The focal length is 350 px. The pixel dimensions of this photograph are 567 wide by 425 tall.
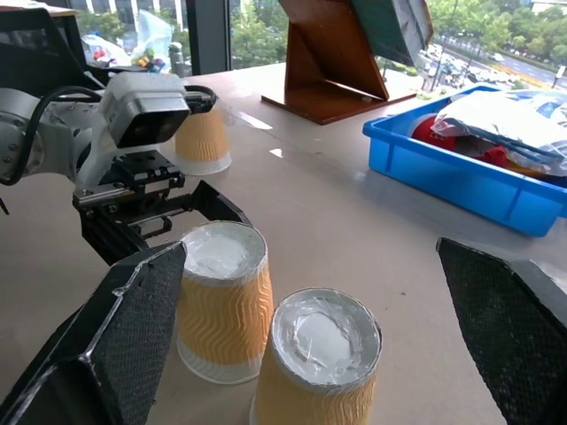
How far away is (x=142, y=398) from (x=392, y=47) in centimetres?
59.8

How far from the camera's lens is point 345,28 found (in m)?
0.574

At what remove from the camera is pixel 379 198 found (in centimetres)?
42.6

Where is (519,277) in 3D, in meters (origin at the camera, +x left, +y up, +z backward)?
(-0.048, -0.013, -0.070)

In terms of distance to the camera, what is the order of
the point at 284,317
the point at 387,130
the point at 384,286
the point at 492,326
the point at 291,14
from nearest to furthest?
1. the point at 492,326
2. the point at 284,317
3. the point at 384,286
4. the point at 387,130
5. the point at 291,14

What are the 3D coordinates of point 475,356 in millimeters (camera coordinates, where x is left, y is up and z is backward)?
(-47, -35, -83)

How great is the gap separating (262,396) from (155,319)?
0.389 ft

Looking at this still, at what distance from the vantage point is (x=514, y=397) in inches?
2.71

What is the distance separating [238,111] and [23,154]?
17.19 inches

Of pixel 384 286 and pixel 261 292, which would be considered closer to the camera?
pixel 261 292

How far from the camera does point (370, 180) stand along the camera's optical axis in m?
0.462

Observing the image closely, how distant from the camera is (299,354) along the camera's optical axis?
0.153 m

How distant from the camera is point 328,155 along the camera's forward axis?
0.516 meters

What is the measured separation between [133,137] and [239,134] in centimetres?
35.3

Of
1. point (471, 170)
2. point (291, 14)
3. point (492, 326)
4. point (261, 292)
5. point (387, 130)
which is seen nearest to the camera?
point (492, 326)

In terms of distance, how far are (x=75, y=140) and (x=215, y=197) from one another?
11.1cm

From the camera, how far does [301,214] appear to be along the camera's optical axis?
38.5 centimetres

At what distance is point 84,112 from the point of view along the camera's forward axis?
27.0cm

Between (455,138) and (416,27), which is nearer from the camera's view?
(455,138)

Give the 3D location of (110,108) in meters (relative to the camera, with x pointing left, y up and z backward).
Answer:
(0.102, 0.062, -0.211)

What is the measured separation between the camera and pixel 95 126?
22.8cm

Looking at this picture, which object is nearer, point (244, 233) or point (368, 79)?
point (244, 233)

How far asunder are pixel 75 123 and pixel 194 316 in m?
0.175
